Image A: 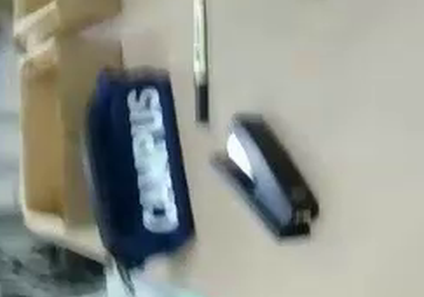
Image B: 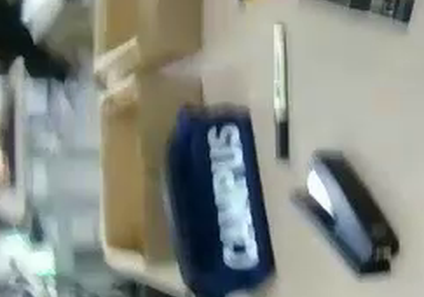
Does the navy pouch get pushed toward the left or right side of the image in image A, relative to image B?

left

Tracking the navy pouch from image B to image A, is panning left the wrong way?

no

